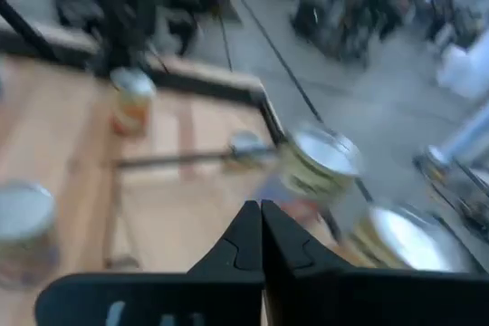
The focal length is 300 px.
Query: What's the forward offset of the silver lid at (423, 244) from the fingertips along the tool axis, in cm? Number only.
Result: 6
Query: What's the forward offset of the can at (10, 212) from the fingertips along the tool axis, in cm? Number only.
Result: 14
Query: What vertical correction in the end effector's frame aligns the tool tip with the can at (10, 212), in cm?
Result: 8 down
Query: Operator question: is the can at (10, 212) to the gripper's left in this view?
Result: Yes
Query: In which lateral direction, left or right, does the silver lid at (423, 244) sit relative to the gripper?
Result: right
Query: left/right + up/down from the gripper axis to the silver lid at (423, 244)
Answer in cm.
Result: 12 right, 6 down
